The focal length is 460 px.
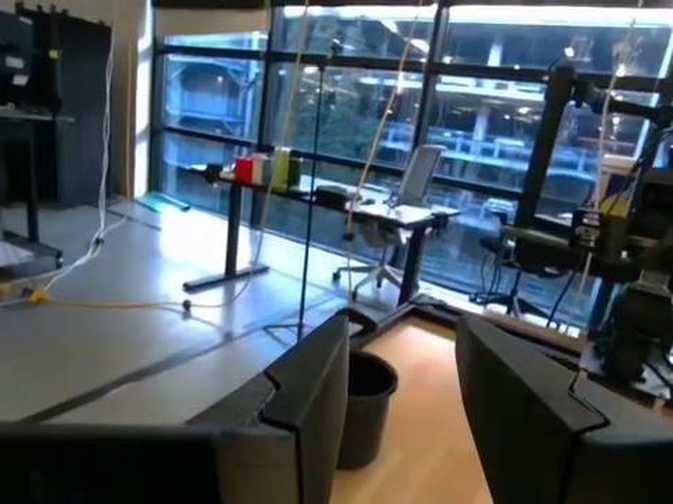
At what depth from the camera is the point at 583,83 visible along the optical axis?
3.435ft

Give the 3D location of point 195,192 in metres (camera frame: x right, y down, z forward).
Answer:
(-1.307, -0.552, 4.251)

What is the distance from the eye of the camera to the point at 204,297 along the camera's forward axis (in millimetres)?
2815

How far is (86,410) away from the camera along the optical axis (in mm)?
1712

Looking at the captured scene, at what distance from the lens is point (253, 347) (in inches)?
91.88

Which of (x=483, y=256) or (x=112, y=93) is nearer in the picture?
(x=483, y=256)

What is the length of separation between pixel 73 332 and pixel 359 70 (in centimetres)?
260.2

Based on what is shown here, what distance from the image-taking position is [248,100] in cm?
383.3

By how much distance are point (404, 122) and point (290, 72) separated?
1.016m

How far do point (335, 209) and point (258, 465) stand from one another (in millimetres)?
2220

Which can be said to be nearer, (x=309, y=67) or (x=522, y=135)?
(x=522, y=135)

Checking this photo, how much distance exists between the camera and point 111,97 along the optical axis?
12.672 ft

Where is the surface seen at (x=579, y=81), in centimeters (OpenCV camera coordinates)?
(56.8, -39.7, 104.1)

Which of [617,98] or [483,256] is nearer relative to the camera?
[617,98]

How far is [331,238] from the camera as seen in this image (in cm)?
351.6

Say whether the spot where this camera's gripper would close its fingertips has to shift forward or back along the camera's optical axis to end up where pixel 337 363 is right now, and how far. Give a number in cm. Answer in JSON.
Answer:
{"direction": "back", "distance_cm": 2.2}

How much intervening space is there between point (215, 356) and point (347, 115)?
7.117ft

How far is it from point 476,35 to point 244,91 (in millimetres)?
1889

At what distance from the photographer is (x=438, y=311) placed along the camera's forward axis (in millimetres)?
870

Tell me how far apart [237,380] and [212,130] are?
266.6 cm

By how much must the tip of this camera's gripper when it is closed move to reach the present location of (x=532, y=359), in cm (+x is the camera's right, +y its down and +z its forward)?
(2.2, -0.1, -3.1)

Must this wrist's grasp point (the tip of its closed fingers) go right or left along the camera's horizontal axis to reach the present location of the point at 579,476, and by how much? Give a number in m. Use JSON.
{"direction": "right", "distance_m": 0.017}

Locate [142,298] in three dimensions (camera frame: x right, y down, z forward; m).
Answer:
(-1.125, 0.273, 2.650)

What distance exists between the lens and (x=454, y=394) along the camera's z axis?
0.629m

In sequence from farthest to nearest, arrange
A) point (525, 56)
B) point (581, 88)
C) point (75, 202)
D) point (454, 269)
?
point (75, 202)
point (454, 269)
point (525, 56)
point (581, 88)

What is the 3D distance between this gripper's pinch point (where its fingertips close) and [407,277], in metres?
2.434

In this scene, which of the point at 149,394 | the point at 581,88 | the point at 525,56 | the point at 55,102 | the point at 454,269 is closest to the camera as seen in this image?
the point at 581,88
